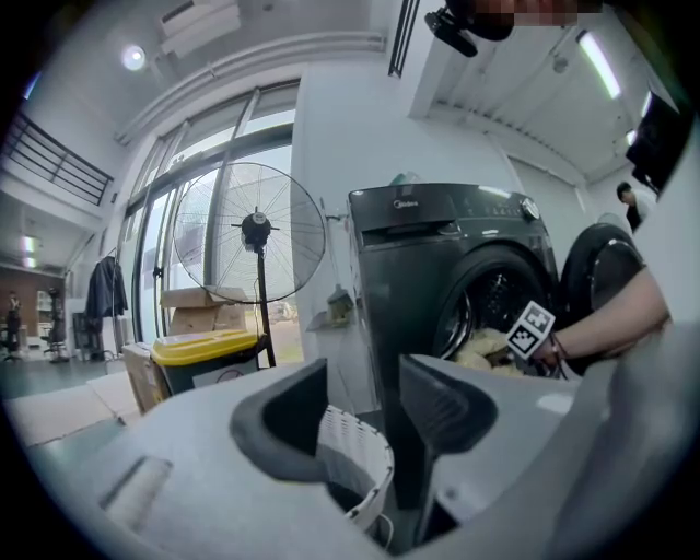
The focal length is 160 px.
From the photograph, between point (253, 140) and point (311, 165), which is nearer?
point (311, 165)

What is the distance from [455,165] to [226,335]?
201.7 cm

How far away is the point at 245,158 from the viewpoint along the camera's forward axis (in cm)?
152.7

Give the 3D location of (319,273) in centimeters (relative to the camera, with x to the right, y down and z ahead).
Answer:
(-23.5, -2.6, 102.4)

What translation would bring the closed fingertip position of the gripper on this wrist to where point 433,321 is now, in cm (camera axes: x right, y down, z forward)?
(12.6, 2.2, 16.0)

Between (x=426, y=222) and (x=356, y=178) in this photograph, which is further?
(x=356, y=178)

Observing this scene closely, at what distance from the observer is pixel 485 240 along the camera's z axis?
0.283 meters

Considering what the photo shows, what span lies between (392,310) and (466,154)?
1937 mm

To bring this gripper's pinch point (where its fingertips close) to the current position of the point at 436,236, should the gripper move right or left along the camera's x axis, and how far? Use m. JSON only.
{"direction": "right", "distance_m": 0.140}

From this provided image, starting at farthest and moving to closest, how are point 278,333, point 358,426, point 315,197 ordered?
1. point 278,333
2. point 315,197
3. point 358,426

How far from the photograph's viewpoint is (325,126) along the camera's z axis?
1.197m

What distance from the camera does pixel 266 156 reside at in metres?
1.532

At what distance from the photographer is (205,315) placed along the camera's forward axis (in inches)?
31.12

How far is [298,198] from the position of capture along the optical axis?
1.094 metres

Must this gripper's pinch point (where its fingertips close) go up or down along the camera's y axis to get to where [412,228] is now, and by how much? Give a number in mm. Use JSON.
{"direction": "up", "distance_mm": 146}

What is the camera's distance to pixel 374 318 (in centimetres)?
27.4

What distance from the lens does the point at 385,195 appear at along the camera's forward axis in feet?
0.979

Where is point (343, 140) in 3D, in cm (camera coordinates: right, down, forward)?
(-11.4, -119.0, 118.1)

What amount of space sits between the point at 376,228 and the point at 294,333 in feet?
4.295

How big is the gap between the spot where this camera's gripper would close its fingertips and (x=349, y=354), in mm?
748

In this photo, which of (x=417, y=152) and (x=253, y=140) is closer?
(x=417, y=152)

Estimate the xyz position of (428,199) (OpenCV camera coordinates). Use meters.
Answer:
(0.140, -0.156, 0.294)

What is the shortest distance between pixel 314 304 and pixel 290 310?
1.516 ft

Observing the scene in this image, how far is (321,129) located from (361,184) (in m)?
0.755

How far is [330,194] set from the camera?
1110mm

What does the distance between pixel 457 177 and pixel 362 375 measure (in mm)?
1694

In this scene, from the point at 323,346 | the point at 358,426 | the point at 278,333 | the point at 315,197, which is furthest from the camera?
the point at 278,333
